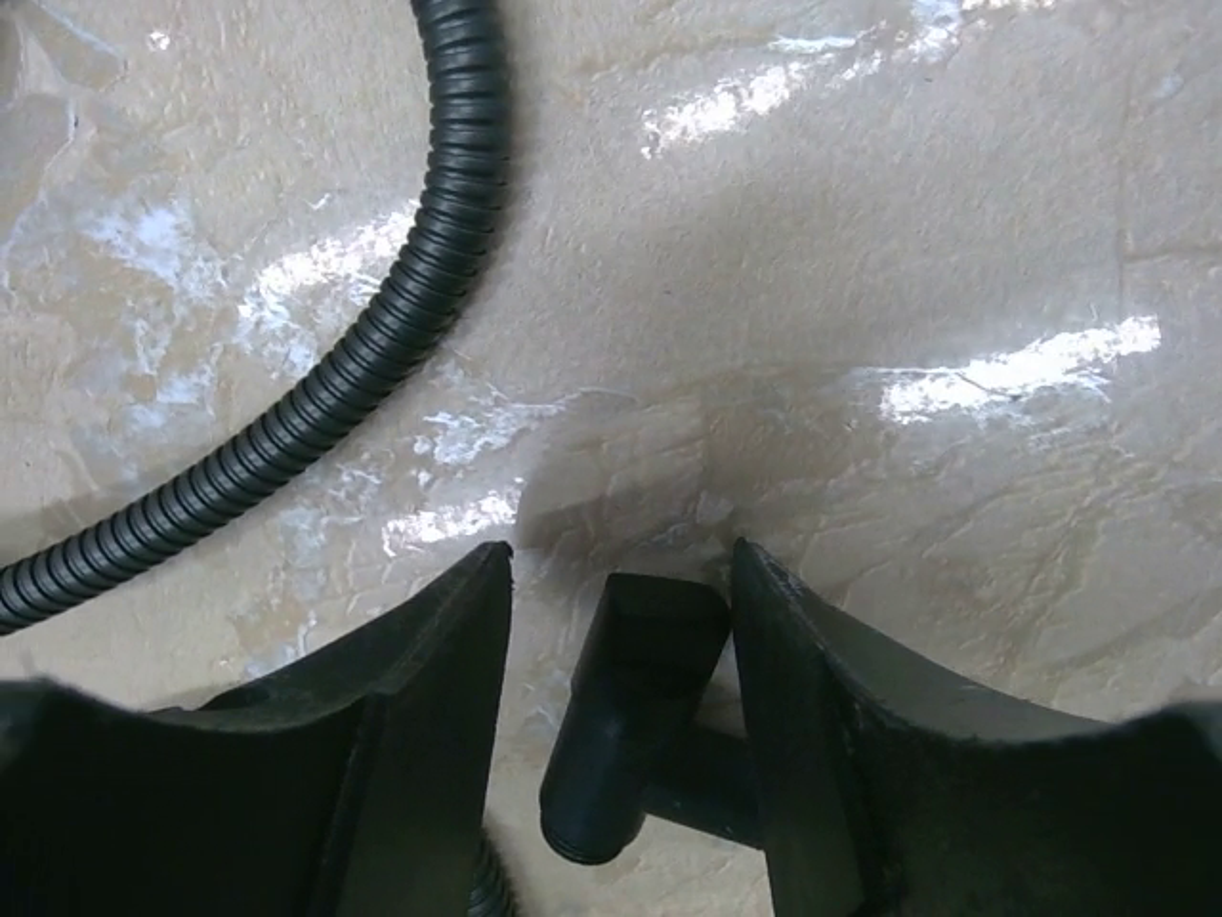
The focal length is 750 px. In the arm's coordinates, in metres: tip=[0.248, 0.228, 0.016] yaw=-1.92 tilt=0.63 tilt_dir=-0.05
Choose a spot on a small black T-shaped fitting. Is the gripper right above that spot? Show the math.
Small black T-shaped fitting: at (638, 711)
Where the gripper would land: (625, 549)
Error right in the image ≈ 0.007 m
Error up in the image ≈ -0.024 m
Image right, in the arm's axes = (cos(yaw), sin(yaw)) = (cos(-1.92), sin(-1.92)) = (-0.342, -0.940)
Image up, in the arm's axes = (-sin(yaw), cos(yaw)) = (0.940, -0.342)
Move = error right × image right + error up × image up = 0.007 × (-0.342, -0.940) + (-0.024) × (0.940, -0.342) = (-0.025, 0.002) m
Goal = tip + move = (0.248, 0.228) + (-0.025, 0.002) = (0.223, 0.230) m
Distance to move = √((-0.025)² + 0.002²) = 0.025 m
Lined up (within 0.02 m)? 0.025 ≥ 0.02, so no
